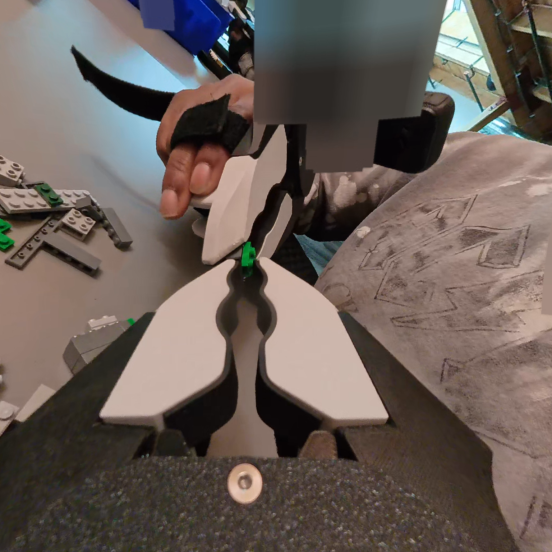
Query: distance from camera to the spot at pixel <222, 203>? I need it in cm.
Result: Its depth is about 13.6 centimeters.
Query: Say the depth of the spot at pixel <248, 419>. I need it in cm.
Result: 20.7 centimeters, roughly.
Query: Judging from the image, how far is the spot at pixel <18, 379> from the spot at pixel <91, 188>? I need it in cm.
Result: Close to 15.6 centimeters.
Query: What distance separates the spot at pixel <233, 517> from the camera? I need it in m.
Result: The depth is 0.044 meters.
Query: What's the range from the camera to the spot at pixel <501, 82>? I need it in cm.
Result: 457.1 centimeters or so.
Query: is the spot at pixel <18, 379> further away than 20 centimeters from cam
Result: no
